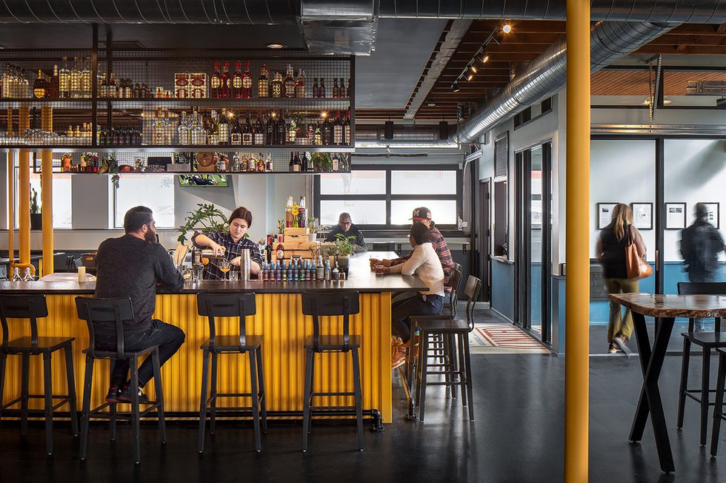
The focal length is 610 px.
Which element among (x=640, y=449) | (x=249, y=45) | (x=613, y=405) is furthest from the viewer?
(x=249, y=45)

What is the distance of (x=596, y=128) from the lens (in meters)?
6.90

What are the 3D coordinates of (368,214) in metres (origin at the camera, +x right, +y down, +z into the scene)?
(0.11, -0.55, 12.56)

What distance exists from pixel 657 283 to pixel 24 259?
7.69 m

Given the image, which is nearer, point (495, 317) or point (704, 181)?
point (704, 181)

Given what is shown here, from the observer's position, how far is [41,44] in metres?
6.25

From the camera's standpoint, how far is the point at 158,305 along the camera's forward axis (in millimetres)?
4695

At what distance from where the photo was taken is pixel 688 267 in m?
7.17

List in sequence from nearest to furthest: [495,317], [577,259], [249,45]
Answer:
[577,259] → [249,45] → [495,317]

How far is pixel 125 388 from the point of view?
14.0 feet

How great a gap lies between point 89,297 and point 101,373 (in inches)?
34.9

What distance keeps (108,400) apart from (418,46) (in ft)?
13.6

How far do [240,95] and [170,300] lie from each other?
7.19 ft

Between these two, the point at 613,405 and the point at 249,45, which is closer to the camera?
the point at 613,405

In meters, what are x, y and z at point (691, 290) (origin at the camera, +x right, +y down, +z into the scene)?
(2.85, 0.42, 5.32)

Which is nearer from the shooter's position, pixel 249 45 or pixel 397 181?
pixel 249 45

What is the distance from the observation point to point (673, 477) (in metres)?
3.75

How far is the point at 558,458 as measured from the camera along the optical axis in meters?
4.02

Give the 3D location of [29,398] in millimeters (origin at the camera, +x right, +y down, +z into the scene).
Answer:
(-2490, 1172, 4578)

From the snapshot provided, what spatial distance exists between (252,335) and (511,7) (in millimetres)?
2959

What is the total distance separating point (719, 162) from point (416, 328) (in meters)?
4.32

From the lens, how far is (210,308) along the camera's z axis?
13.8 feet

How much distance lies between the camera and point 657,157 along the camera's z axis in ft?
23.2
